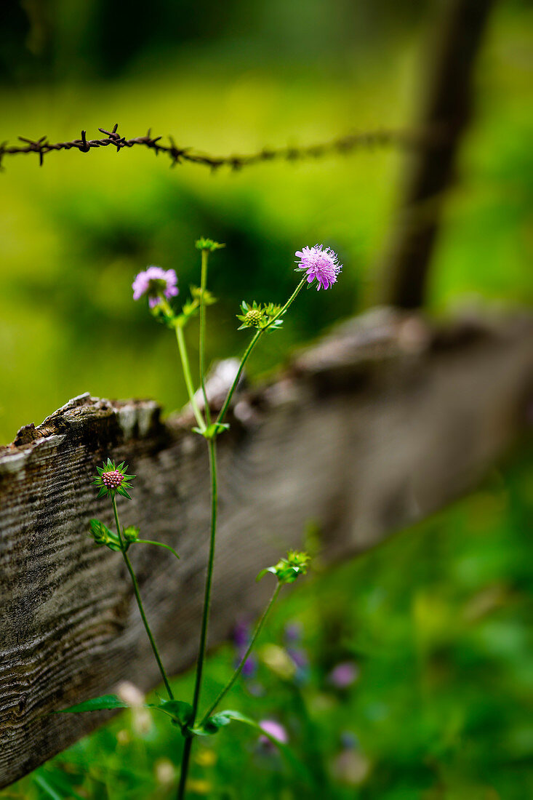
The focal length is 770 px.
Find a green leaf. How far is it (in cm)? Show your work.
Pixel: (95, 705)
Edges: (53, 712), (126, 702)
Size in the image = √((126 - 53)² + (712 - 702)²) = 74 px
Actual size ≈ 4.7 cm
Depth = focal length · actual size / size in the image = 770 · 4.7 / 74 = 48.9 cm
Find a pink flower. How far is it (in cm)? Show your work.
Pixel: (319, 265)
Edges: (302, 249), (335, 281)
Size in the image = √((335 - 302)² + (281 - 249)²) = 46 px
Actual size ≈ 2.7 cm
Depth = focal length · actual size / size in the image = 770 · 2.7 / 46 = 45.2 cm
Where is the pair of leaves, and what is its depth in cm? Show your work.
Pixel: (184, 723)
Edges: (57, 711), (304, 766)
Size in the image = √((304 - 57)² + (766 - 711)²) = 253 px
Actual size ≈ 17.0 cm
Depth = focal length · actual size / size in the image = 770 · 17.0 / 253 = 51.7 cm
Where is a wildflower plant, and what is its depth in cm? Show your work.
Pixel: (208, 430)
Edges: (180, 798), (220, 246)
Size in the image = √((220 - 180)² + (798 - 246)²) = 553 px
Actual size ≈ 36.9 cm
Depth = focal length · actual size / size in the image = 770 · 36.9 / 553 = 51.4 cm
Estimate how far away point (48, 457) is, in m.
0.493
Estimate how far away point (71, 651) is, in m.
0.557
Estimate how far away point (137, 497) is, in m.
0.608
